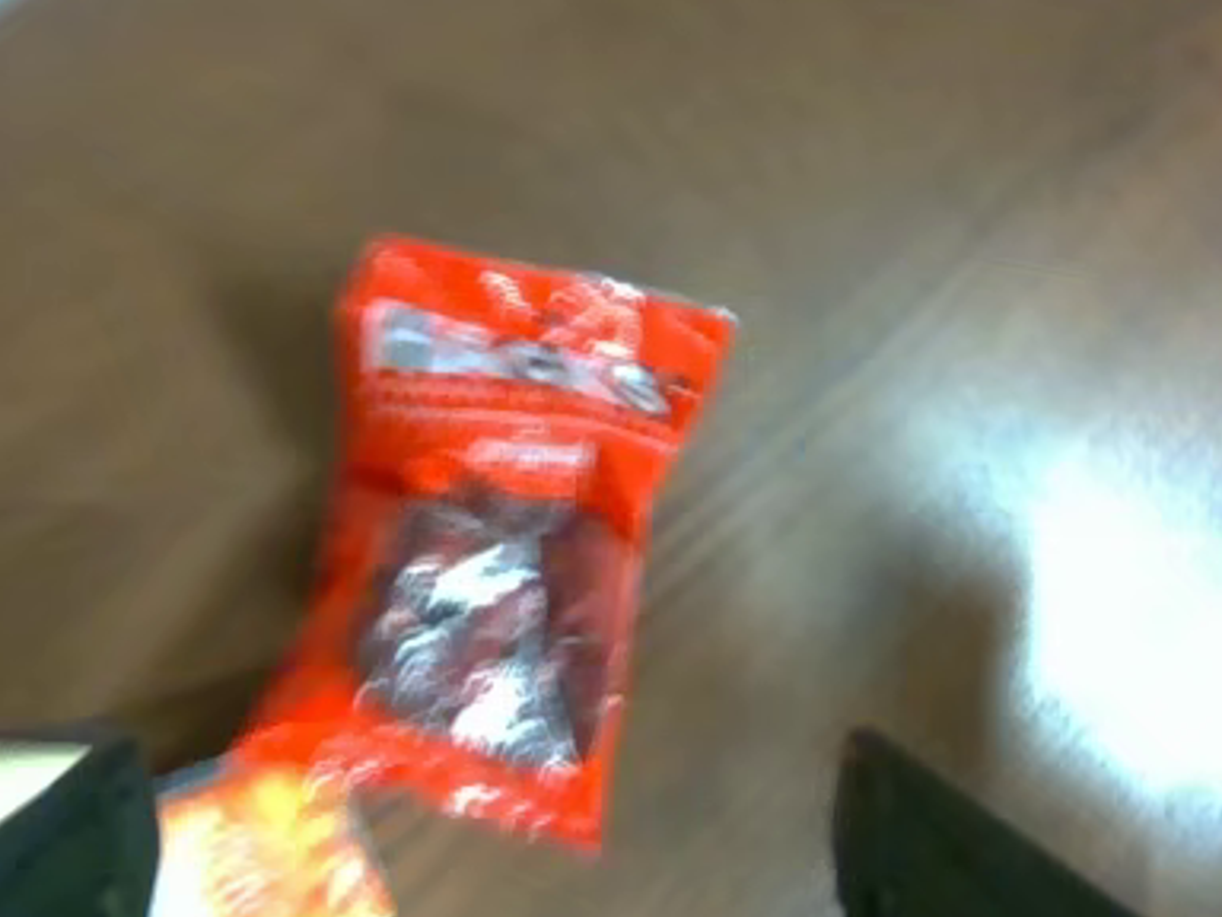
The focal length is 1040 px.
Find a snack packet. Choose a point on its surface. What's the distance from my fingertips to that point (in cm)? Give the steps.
Where the fingertips would meet: at (491, 791), depth ≈ 9.5 cm
Snack packet: at (533, 374), depth ≈ 29.2 cm
Ahead = object depth - fingertip depth = 29.2 - 9.5 = 19.7 cm
Right of the fingertips ≈ 1.0 cm
Down from the fingertips ≈ -4.8 cm
Distance = sqrt(ahead^2 + right^2 + down^2) = sqrt(19.7^2 + 1.0^2 + (-4.8)^2) = 20.3 cm
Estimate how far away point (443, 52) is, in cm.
34.0
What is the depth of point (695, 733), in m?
0.33
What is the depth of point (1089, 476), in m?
0.38
